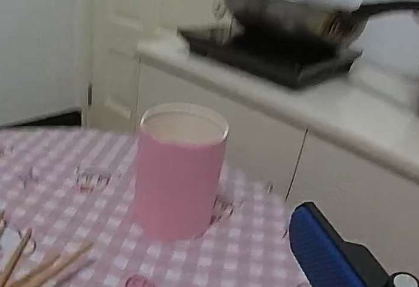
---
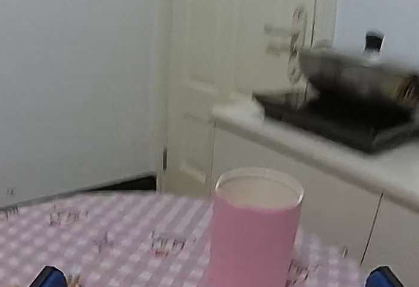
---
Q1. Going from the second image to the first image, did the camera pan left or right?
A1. Right.

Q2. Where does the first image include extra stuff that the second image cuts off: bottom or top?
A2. Bottom.

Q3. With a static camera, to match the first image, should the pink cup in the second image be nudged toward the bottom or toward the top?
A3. Toward the top.

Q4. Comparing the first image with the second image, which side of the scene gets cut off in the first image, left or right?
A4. Left.

